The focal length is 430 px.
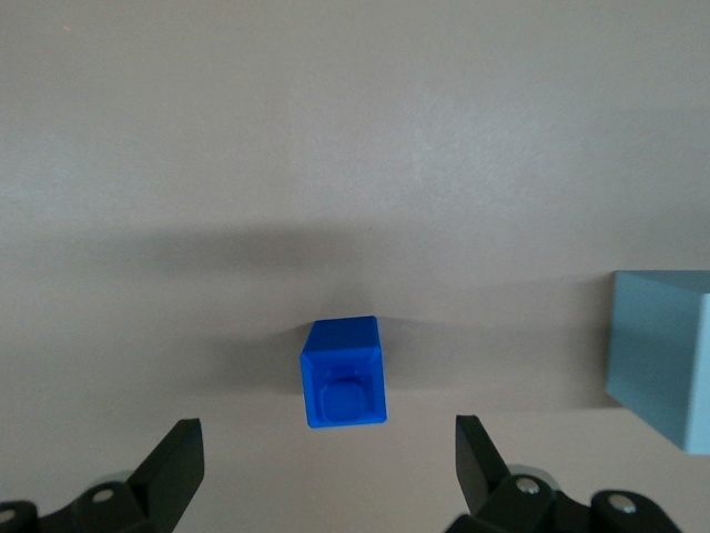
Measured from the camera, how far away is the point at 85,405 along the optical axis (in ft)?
1.049

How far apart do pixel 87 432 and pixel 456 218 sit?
0.319m

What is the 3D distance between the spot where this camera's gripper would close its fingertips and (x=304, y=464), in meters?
0.200

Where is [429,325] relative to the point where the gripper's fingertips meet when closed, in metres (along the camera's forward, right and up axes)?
(0.154, 0.060, 0.011)

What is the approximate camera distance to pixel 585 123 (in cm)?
28.7

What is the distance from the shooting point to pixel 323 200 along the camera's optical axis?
29.5 cm

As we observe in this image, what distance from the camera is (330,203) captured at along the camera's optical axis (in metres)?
0.296

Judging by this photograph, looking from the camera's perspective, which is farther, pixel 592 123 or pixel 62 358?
pixel 62 358

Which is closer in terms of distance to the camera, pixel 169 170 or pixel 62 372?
pixel 169 170

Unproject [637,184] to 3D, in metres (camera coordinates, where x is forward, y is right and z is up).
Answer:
(0.293, 0.192, 0.057)

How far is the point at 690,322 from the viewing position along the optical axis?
22.8 cm

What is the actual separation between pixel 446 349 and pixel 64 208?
289 mm

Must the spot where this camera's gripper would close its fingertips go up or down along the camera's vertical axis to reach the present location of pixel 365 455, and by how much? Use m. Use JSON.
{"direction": "down", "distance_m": 0.091}

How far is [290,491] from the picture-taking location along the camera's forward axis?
0.330m

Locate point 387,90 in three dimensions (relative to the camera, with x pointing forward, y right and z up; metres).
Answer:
(0.284, 0.018, 0.118)

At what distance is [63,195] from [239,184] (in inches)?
4.87

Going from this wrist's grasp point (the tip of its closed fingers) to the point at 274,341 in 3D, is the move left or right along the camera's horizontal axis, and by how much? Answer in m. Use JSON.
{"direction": "left", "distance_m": 0.052}

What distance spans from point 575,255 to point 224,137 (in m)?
0.257

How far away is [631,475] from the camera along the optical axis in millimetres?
326

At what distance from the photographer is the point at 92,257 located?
0.302 metres

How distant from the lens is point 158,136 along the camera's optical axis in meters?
0.289

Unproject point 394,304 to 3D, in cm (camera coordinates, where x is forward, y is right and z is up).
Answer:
(30.7, 2.5, -2.7)

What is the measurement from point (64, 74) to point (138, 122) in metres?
0.056

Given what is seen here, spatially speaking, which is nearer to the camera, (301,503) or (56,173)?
(56,173)

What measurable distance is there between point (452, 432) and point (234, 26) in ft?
1.063
